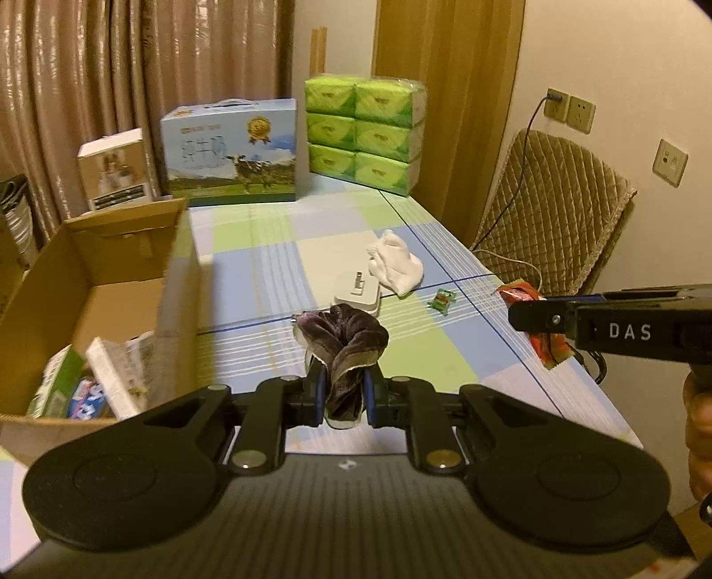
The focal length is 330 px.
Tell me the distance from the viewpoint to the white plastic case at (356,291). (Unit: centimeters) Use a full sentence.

The camera sees the white plastic case at (356,291) at a depth of 43.8 centimeters.

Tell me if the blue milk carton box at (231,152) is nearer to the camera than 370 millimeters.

no

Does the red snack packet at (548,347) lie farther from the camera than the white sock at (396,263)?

no

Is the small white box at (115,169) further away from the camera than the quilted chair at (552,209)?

no

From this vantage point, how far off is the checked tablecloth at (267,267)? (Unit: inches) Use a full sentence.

From the viewpoint of this photo, the checked tablecloth at (267,267) is 20.3 inches away.

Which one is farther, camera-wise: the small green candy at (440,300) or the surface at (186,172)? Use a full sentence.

Between the small green candy at (440,300) and the surface at (186,172), the greater distance from the camera belongs to the surface at (186,172).

